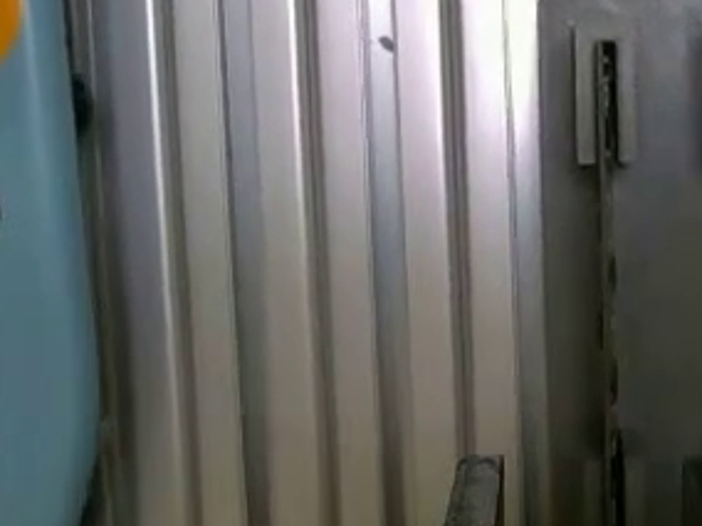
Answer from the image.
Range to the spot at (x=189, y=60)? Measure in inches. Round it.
Roughly 11 inches from the viewpoint.

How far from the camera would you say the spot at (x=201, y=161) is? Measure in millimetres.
Around 286 millimetres.

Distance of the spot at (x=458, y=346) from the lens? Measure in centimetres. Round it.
Roughly 28 centimetres from the viewpoint.

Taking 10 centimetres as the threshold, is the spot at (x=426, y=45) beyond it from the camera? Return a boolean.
True

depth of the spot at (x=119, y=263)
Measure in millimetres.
Looks like 294 millimetres.

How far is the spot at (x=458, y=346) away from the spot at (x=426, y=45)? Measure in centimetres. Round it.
~9 centimetres

